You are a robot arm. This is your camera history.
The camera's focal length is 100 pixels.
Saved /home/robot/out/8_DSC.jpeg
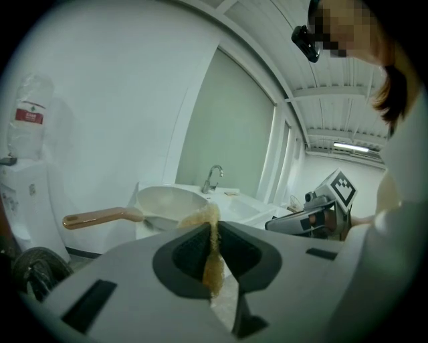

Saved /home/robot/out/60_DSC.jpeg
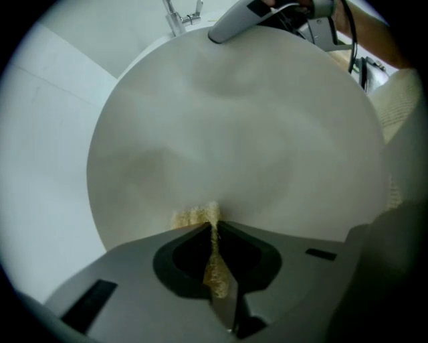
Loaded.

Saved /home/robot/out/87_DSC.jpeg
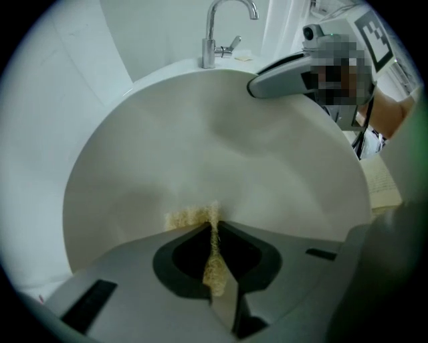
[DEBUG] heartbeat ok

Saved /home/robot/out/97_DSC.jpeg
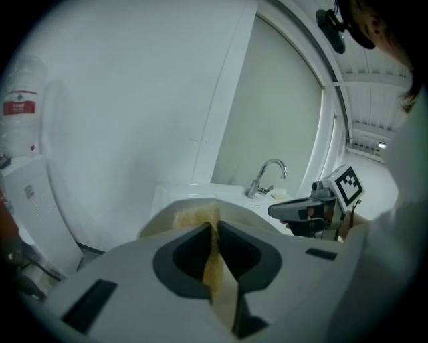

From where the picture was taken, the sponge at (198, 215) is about 0.11 metres away.
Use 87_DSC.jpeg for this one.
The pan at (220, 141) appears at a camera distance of 0.15 metres.
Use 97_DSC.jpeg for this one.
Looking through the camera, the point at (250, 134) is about 0.67 metres away.
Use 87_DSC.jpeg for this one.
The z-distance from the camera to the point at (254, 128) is 0.14 metres.
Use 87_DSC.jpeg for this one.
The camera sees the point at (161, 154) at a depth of 0.13 metres.
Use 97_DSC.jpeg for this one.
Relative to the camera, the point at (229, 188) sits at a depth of 0.55 metres.
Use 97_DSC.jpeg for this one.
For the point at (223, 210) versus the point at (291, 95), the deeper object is the point at (291, 95).
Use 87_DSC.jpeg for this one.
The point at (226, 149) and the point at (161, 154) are 0.10 metres apart.
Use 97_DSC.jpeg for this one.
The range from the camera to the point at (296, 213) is 0.15 metres.
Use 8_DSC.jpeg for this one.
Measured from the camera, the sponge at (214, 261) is 0.10 metres away.
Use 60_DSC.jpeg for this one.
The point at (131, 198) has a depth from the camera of 0.12 metres.
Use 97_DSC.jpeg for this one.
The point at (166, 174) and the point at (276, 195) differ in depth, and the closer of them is the point at (166, 174).
